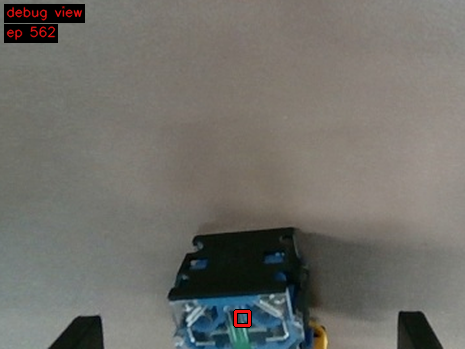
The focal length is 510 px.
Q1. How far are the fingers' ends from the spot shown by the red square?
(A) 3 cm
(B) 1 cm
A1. A

